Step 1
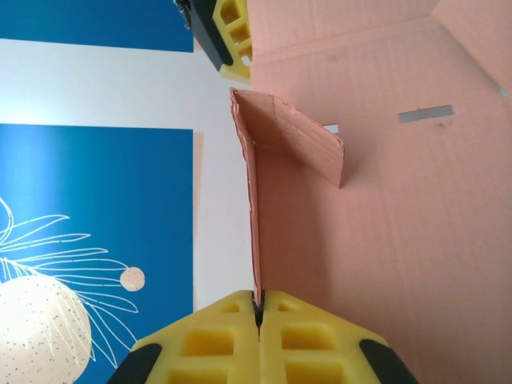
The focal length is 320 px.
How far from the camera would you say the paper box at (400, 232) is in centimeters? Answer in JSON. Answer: {"answer_cm": 11.8}
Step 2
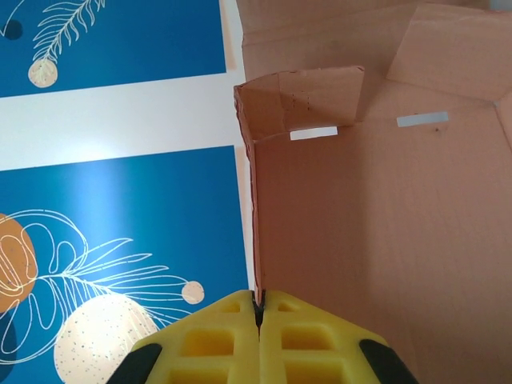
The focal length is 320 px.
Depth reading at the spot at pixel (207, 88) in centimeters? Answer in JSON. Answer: {"answer_cm": 52.7}
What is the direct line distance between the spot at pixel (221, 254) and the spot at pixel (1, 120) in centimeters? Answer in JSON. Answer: {"answer_cm": 43.6}
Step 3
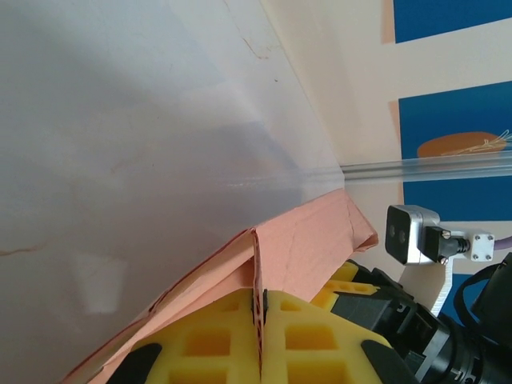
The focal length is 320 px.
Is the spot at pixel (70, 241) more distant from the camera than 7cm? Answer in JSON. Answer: {"answer": true}
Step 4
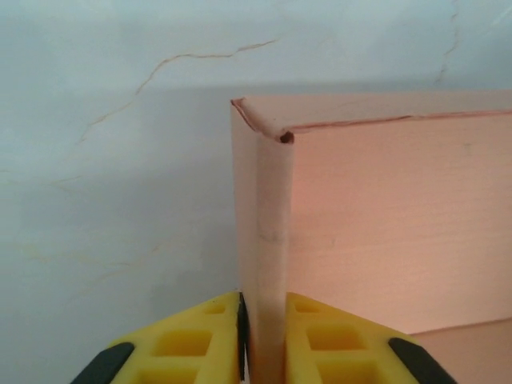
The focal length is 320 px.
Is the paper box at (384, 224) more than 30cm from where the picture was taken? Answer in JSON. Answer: {"answer": false}
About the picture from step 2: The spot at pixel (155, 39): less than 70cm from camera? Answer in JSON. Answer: {"answer": true}
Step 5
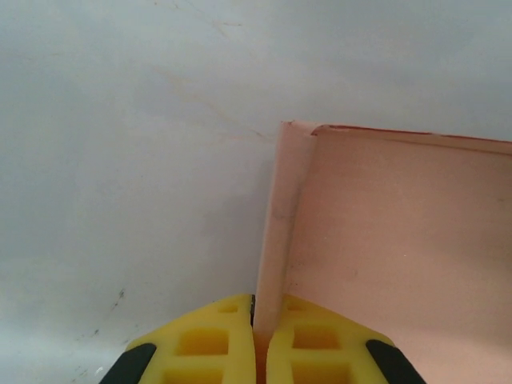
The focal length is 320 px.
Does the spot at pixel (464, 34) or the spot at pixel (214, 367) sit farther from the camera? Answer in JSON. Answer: {"answer": "spot at pixel (464, 34)"}
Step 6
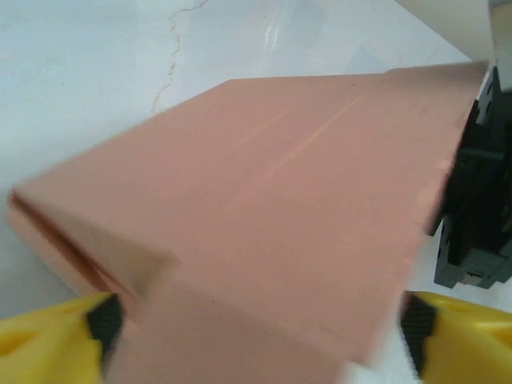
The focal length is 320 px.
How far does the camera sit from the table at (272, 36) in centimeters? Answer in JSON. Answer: {"answer_cm": 34.2}
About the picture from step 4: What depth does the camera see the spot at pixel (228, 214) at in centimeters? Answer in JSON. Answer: {"answer_cm": 15.6}
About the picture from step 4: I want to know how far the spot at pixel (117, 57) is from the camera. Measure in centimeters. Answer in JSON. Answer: {"answer_cm": 17.0}
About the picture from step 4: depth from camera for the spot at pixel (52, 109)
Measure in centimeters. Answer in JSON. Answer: {"answer_cm": 15.4}
